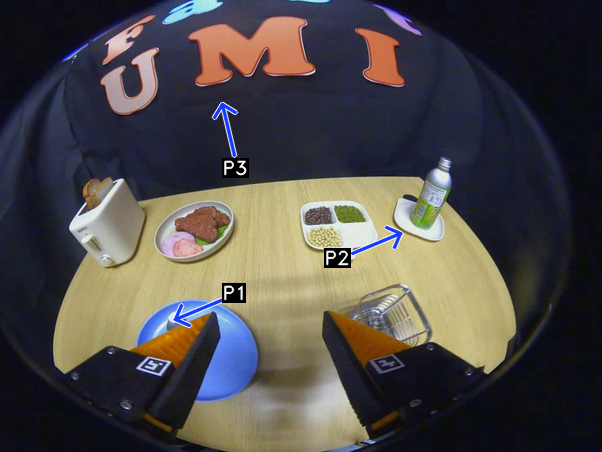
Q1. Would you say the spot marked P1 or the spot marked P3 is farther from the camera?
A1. It would be the spot marked P3.

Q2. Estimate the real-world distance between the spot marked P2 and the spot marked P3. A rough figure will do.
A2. I get 0.64 m.

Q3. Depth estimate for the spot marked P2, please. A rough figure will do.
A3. About 0.44 m.

